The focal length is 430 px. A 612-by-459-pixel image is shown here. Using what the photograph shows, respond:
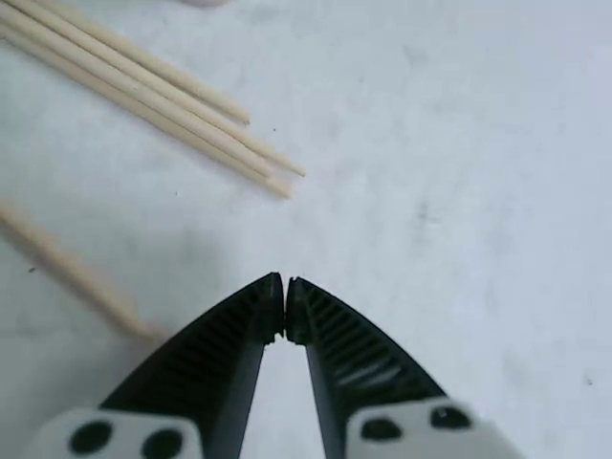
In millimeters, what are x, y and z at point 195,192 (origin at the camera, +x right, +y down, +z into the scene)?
(-52, -16, 187)

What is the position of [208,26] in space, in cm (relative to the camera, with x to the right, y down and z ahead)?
(-5.2, -9.8, 20.9)

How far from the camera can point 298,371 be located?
176 millimetres

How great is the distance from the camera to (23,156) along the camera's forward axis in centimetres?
17.0

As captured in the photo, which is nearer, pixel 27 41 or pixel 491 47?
pixel 27 41

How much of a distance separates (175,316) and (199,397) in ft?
0.290

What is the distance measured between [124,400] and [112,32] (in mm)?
169

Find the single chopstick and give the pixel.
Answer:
(72, 271)

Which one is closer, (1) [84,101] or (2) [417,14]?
(1) [84,101]

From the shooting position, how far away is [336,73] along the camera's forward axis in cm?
22.6

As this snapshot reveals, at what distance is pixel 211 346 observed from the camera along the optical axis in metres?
0.104

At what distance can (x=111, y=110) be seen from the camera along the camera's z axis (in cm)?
18.6

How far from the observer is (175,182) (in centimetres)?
18.6

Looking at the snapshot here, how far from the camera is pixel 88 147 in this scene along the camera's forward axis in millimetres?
178

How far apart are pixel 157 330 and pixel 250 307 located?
0.065m

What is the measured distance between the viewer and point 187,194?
18.6 cm

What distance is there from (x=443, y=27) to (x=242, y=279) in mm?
194

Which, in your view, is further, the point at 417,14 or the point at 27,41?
the point at 417,14
